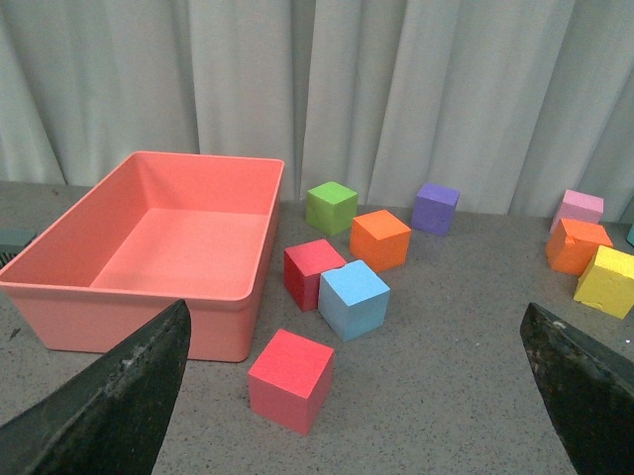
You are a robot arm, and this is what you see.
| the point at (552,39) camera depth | 22.1 in |
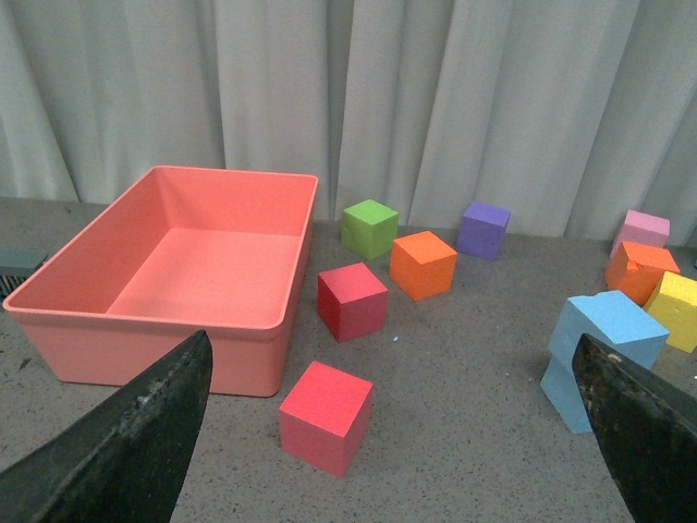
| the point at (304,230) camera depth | 19.5 in |
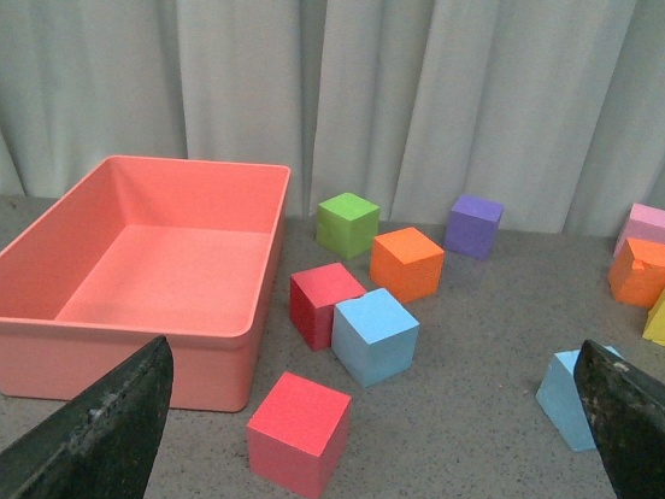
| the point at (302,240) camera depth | 26.5 in |
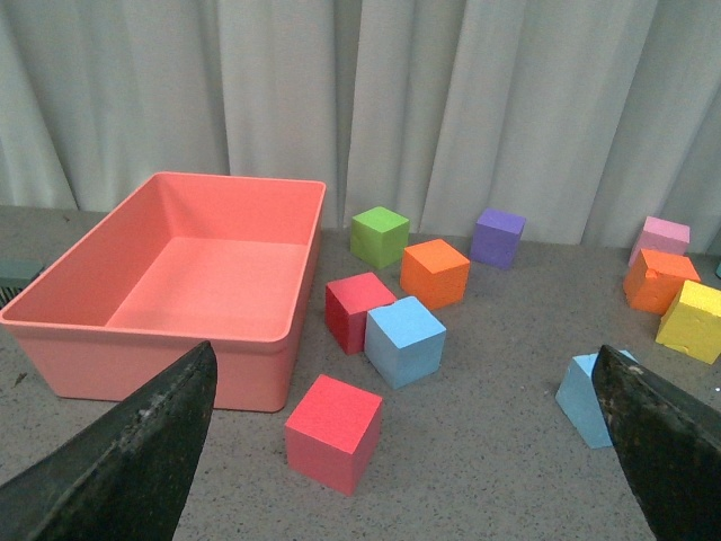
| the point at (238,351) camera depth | 14.1 in |
